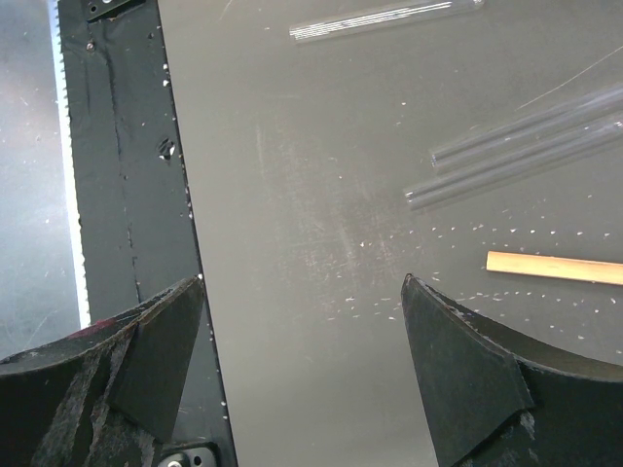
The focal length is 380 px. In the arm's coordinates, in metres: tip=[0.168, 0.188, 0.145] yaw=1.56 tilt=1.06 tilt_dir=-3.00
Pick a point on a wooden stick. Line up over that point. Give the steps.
Wooden stick: at (546, 267)
Spot straight below the gripper: (352, 293)
Error right in the picture ~ 0.125 m
Error up in the picture ~ 0.016 m
Picture right, in the arm's axes = (cos(yaw), sin(yaw)) = (cos(1.56), sin(1.56)) = (0.011, 1.000)
Picture up, in the arm's axes = (-sin(yaw), cos(yaw)) = (-1.000, 0.011)
Move = error right * picture right + error up * picture up = 0.125 * (0.011, 1.000) + 0.016 * (-1.000, 0.011) = (-0.015, 0.125) m
Goal = tip + move = (0.168, 0.188) + (-0.015, 0.125) = (0.153, 0.313) m
Distance to move = sqrt((-0.015)**2 + 0.125**2) = 0.126 m
Already lined up (within 0.02 m)? 0.126 >= 0.02, so no
